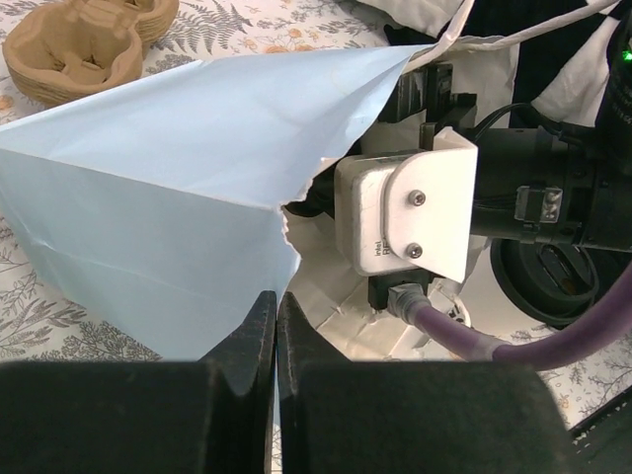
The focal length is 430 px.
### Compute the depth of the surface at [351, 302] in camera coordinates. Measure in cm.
26.4 cm.

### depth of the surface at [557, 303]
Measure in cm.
Looks like 32.7 cm.

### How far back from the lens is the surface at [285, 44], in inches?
I'd estimate 22.3 in.

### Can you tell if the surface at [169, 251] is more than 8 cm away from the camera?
yes

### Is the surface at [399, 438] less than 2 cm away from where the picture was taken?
no

